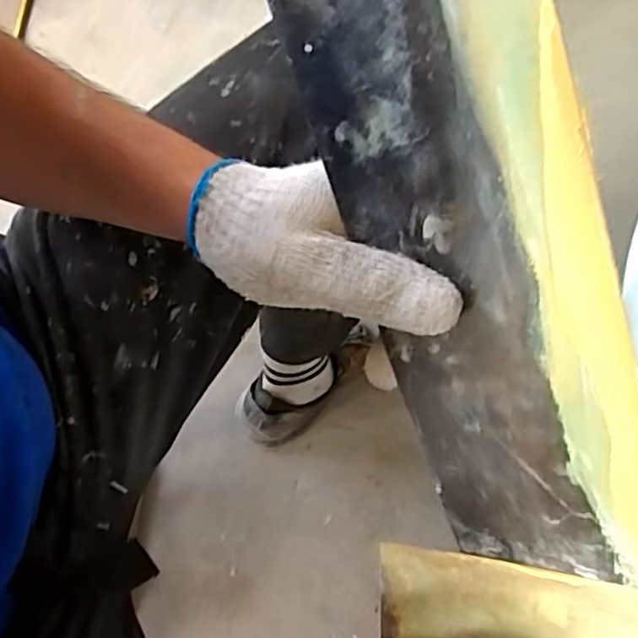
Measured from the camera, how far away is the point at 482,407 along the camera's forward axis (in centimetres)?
26.4

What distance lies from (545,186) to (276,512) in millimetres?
645

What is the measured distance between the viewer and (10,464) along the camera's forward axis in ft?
1.09

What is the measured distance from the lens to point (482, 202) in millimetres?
233

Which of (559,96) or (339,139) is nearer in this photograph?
(559,96)

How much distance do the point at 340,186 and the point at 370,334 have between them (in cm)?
57.7

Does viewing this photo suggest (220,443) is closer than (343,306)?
No

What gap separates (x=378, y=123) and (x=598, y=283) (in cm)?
9.2

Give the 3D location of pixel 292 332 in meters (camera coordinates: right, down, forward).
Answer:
(-0.030, 0.017, 0.648)

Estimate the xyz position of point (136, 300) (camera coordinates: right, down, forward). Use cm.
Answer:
(-12.7, -1.0, 43.9)

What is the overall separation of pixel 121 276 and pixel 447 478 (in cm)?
25.9

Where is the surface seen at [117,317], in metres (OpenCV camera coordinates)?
(-0.139, 0.001, 0.437)

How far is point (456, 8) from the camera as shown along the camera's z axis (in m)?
0.21

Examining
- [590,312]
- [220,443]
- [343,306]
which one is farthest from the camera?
[220,443]

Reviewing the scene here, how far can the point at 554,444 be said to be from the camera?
0.838 feet

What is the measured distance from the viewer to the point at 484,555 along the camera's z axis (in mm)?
298

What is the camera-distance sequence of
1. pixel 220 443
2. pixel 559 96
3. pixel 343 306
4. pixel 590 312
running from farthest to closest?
pixel 220 443 > pixel 343 306 > pixel 590 312 > pixel 559 96

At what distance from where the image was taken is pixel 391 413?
0.85 meters

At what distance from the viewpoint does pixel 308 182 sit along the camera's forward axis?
0.863 feet

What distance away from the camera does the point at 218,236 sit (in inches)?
11.05

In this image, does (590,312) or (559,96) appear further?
(590,312)

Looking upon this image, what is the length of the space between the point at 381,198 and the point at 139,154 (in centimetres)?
12.6

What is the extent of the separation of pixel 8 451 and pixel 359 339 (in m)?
0.53
